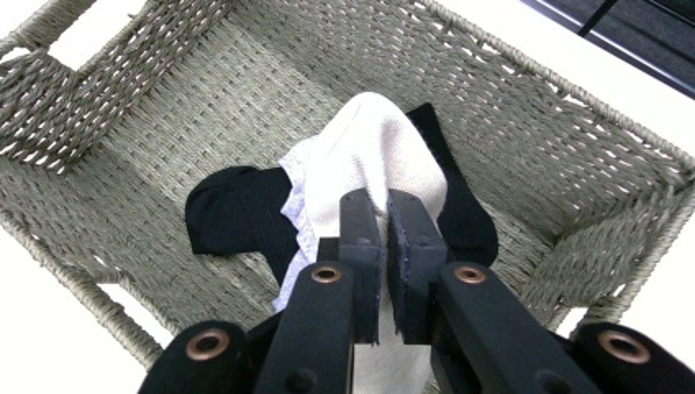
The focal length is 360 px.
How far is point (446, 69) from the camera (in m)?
0.252
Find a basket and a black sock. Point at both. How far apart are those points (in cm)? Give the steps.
Basket: pixel (531, 148), depth ≈ 25.9 cm
Black sock: pixel (238, 214), depth ≈ 29.7 cm
Offset in the image plane ≈ 23.1 cm
Depth offset = 29.7 - 25.9 = 3.8 cm
Straight-line distance = sqrt(offset in the image plane^2 + depth offset^2) = sqrt(23.1^2 + 3.8^2) = 23.4 cm
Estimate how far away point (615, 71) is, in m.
0.325
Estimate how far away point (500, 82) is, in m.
0.227
